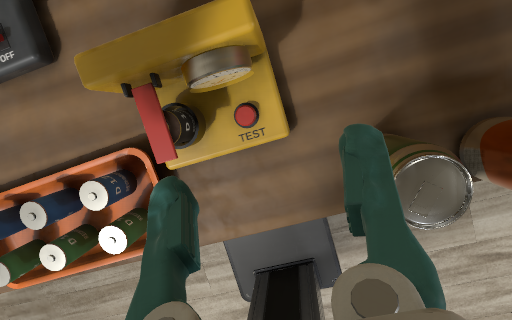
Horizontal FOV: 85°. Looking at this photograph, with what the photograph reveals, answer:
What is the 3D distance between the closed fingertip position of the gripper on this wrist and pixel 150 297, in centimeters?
6.4

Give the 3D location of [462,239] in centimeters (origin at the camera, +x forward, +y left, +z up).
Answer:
(120.3, -88.8, -34.2)

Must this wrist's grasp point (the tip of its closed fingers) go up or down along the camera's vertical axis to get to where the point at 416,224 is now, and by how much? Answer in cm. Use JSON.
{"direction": "down", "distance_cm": 4.2}

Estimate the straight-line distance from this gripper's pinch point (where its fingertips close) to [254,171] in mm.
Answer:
212

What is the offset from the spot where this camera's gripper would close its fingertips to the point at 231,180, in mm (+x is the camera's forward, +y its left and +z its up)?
(217, 33, -20)

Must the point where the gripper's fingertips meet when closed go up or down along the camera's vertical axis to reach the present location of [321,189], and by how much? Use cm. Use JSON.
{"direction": "down", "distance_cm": 2.9}

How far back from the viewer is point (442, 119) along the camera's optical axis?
30.0 cm

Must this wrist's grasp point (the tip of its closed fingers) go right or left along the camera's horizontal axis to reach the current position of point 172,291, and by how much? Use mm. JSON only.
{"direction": "left", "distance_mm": 28}

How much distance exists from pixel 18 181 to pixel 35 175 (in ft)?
0.09

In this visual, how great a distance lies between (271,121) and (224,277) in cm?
125.0

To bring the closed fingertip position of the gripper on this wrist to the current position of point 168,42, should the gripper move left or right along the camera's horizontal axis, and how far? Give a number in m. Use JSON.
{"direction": "left", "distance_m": 0.069}

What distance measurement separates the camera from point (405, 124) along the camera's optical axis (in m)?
0.30

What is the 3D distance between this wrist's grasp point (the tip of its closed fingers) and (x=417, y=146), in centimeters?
14.2

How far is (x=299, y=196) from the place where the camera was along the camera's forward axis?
0.33m

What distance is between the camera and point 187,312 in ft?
0.23

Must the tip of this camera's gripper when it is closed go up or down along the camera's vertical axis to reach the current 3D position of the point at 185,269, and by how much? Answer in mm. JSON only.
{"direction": "down", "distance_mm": 33}

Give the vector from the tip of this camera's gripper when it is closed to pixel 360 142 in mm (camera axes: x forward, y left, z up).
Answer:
(-23, -34, 11)

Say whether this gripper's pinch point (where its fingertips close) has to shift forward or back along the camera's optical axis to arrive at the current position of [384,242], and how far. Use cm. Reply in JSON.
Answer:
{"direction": "back", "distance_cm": 5.3}

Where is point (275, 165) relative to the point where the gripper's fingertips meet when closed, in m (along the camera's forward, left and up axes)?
(0.208, -0.020, -0.001)

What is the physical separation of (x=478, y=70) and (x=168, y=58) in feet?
1.00
